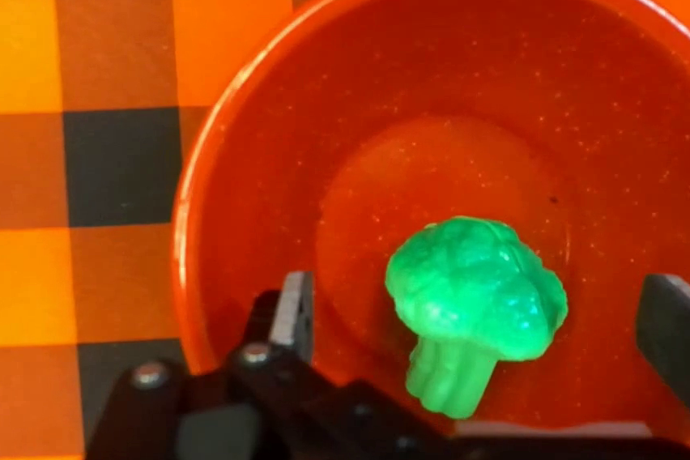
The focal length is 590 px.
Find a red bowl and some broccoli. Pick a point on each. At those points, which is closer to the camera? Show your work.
Red bowl: pixel (480, 87), depth ~ 19.6 cm
Broccoli: pixel (477, 293), depth ~ 16.4 cm
Compare the depths: 16.4 < 19.6
Closer: broccoli
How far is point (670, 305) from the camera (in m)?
0.145
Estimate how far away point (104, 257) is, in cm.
21.8
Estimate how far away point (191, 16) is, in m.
0.213
